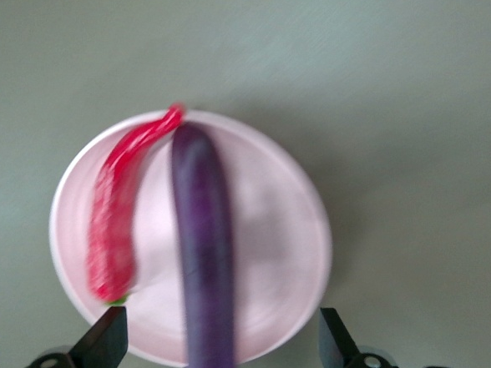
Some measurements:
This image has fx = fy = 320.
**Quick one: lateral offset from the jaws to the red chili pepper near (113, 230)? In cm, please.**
I'd say 8.4 cm left.

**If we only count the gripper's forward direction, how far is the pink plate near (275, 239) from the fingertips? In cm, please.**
7.8 cm along the approach axis.

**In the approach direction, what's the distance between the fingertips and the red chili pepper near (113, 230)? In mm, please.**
70 mm along the approach axis.

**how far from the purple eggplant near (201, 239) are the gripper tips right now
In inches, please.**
I estimate 2.4 in.

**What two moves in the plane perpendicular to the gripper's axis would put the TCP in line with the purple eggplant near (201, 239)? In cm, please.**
Shift 1.8 cm left and 2.7 cm up.

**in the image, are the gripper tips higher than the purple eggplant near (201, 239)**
No.

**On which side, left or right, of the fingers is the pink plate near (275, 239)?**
Right, no doubt.

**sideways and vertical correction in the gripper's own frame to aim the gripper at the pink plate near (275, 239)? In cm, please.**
Move 3.3 cm right and 2.1 cm up.

